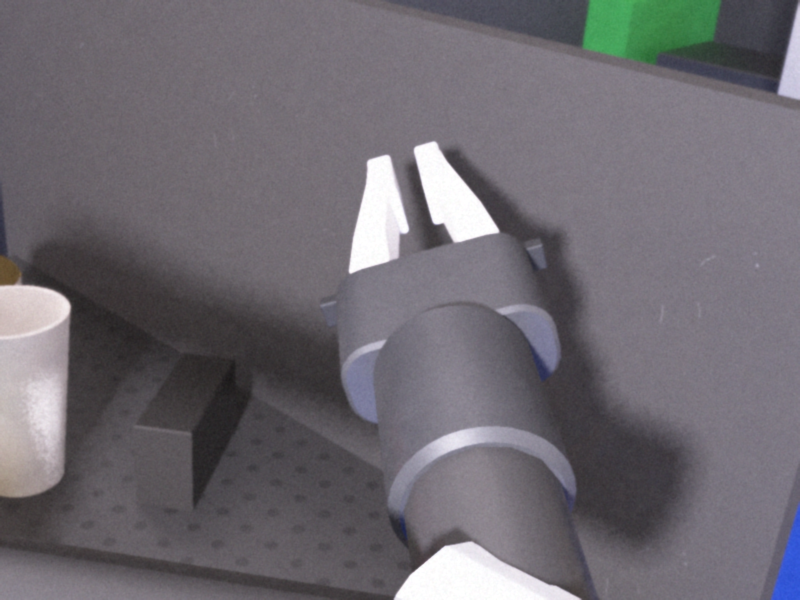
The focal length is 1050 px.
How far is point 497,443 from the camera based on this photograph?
281mm

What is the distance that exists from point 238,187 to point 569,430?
28.0 centimetres

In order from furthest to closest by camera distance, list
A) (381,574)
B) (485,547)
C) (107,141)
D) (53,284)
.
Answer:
(53,284) > (107,141) > (381,574) > (485,547)

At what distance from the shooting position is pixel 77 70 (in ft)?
2.596

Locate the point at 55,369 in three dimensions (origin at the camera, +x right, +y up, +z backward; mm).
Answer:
(-199, -40, -607)

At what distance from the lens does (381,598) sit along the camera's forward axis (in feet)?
0.749

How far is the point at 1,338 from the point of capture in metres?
0.576

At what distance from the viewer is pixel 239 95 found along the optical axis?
67.4 centimetres

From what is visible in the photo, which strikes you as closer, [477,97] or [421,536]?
[421,536]

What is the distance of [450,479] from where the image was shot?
0.901ft

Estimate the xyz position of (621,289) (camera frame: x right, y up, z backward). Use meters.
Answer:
(0.110, 0.005, -0.522)

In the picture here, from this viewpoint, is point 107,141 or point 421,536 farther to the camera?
point 107,141

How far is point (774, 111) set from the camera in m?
0.445

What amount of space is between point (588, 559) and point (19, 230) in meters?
0.591

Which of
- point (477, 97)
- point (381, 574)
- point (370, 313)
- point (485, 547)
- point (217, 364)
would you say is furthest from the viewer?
point (217, 364)

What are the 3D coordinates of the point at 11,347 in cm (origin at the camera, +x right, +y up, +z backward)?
(-21.4, -2.6, -57.9)

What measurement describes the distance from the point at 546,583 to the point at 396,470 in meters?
0.063

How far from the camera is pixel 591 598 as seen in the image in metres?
0.248

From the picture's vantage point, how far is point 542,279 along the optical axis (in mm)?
553

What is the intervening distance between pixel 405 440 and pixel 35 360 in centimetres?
36.3

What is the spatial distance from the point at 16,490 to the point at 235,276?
7.95 inches

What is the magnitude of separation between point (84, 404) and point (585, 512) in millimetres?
358

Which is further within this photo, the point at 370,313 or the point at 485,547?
the point at 370,313
